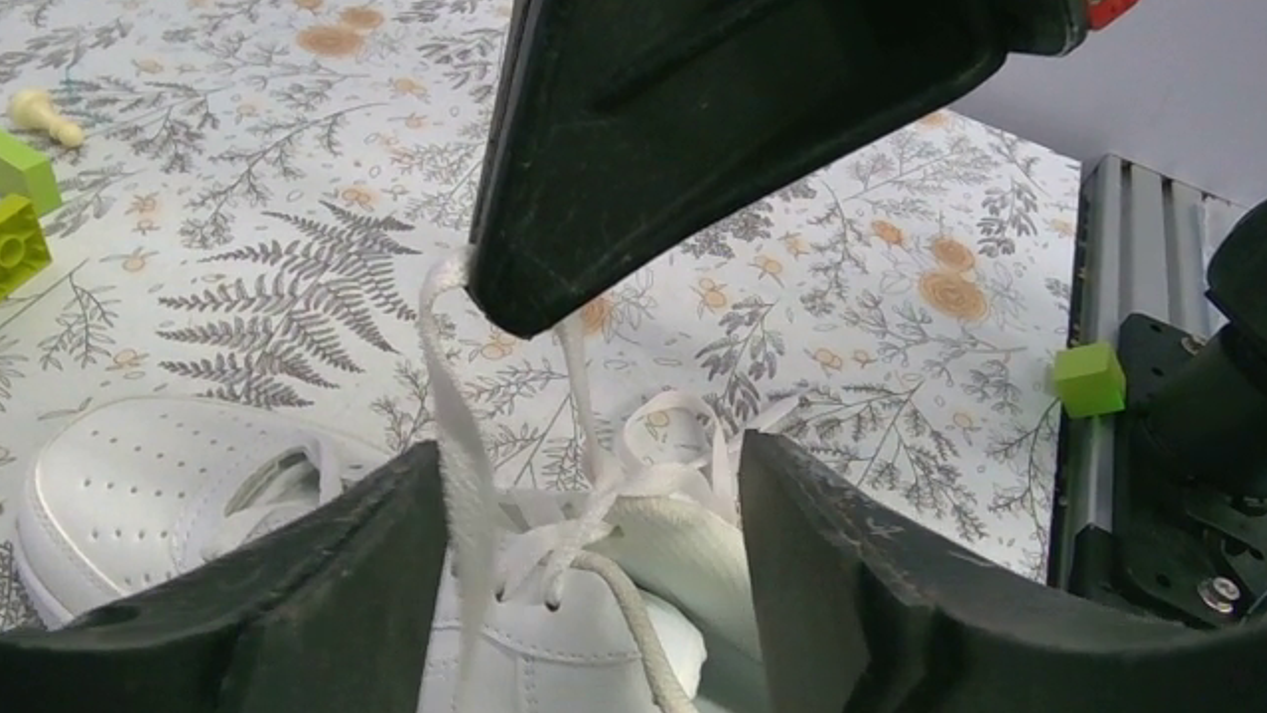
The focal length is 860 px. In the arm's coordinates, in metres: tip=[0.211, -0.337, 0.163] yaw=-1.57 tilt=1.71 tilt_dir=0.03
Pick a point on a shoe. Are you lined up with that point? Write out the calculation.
Shoe: pixel (171, 475)
Spot straight below the gripper: (560, 577)
Error right in the image ≈ -0.102 m
Error up in the image ≈ 0.049 m
Image right, in the arm's axes = (cos(yaw), sin(yaw)) = (cos(-1.57), sin(-1.57)) = (0.001, -1.000)
Image up, in the arm's axes = (-sin(yaw), cos(yaw)) = (1.000, 0.001)
Move = error right × image right + error up × image up = -0.102 × (0.001, -1.000) + 0.049 × (1.000, 0.001) = (0.049, 0.102) m
Target = tip + move = (0.211, -0.337) + (0.049, 0.102) = (0.260, -0.235) m
Distance to move = √(0.049² + 0.102²) = 0.113 m
Lined up (within 0.02 m)? 0.113 ≥ 0.02, so no
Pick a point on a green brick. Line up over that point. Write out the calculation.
Green brick: pixel (2, 161)
Spot straight below the gripper: (560, 577)
Error right in the image ≈ -0.241 m
Error up in the image ≈ 0.224 m
Image right, in the arm's axes = (cos(yaw), sin(yaw)) = (cos(-1.57), sin(-1.57)) = (0.001, -1.000)
Image up, in the arm's axes = (-sin(yaw), cos(yaw)) = (1.000, 0.001)
Move = error right × image right + error up × image up = -0.241 × (0.001, -1.000) + 0.224 × (1.000, 0.001) = (0.224, 0.241) m
Target = tip + move = (0.211, -0.337) + (0.224, 0.241) = (0.435, -0.096) m
Distance to move = √(0.224² + 0.241²) = 0.329 m
Lined up before moving (within 0.02 m)? 0.329 ≥ 0.02, so no
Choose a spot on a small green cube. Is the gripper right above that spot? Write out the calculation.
Small green cube: pixel (1089, 380)
Spot straight below the gripper: (560, 577)
Error right in the image ≈ 0.262 m
Error up in the image ≈ 0.194 m
Image right, in the arm's axes = (cos(yaw), sin(yaw)) = (cos(-1.57), sin(-1.57)) = (0.001, -1.000)
Image up, in the arm's axes = (-sin(yaw), cos(yaw)) = (1.000, 0.001)
Move = error right × image right + error up × image up = 0.262 × (0.001, -1.000) + 0.194 × (1.000, 0.001) = (0.194, -0.262) m
Target = tip + move = (0.211, -0.337) + (0.194, -0.262) = (0.405, -0.599) m
Distance to move = √(0.194² + (-0.262)²) = 0.326 m
Lined up (within 0.02 m)? 0.326 ≥ 0.02, so no
